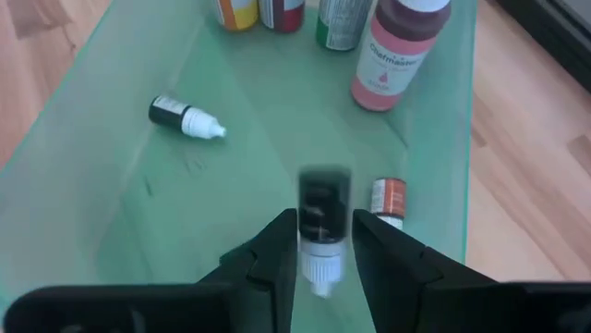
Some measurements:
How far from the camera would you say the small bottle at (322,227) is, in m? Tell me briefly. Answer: The distance from the camera to the small bottle at (322,227) is 0.093 m.
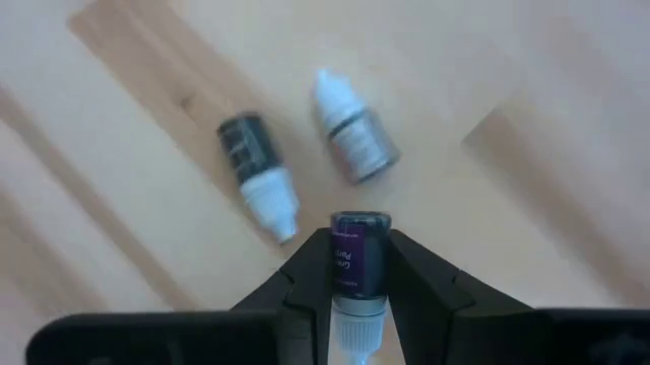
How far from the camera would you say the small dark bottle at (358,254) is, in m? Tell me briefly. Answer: The distance from the camera to the small dark bottle at (358,254) is 0.089 m.
